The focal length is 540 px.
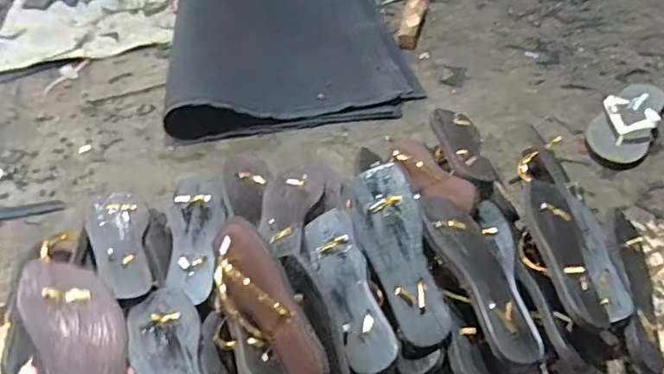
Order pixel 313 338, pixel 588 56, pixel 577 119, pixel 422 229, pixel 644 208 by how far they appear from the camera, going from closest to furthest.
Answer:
pixel 313 338 → pixel 422 229 → pixel 644 208 → pixel 577 119 → pixel 588 56

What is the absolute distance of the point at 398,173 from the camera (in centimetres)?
70.9

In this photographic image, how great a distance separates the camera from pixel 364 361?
61.8cm

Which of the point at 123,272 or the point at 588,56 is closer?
the point at 123,272

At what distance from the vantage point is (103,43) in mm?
1454

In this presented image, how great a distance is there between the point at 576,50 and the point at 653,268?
59.6 cm

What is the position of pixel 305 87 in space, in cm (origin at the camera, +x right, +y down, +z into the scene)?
(-5.6, -21.1, 113.2)

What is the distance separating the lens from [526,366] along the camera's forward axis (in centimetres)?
61.0

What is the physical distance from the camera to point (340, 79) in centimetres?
113.3

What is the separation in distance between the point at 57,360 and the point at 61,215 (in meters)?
0.638

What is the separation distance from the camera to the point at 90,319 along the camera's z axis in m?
0.462

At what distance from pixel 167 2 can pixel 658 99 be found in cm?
128.9

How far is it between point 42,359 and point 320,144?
2.354ft

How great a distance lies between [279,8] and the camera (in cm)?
140.9

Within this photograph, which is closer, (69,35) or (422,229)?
(422,229)

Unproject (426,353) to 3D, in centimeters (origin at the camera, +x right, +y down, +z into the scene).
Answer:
(11.3, 19.8, 63.8)

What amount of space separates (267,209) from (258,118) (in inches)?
14.18

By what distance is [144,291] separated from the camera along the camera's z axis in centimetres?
73.1

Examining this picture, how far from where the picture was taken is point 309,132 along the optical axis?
42.48 inches

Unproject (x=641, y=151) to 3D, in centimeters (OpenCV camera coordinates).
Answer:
(54.0, -6.2, 93.2)

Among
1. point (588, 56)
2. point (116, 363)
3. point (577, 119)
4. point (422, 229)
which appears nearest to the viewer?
point (116, 363)

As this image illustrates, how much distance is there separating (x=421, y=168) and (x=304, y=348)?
0.368 m

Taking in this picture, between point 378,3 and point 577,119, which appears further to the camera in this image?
point 378,3
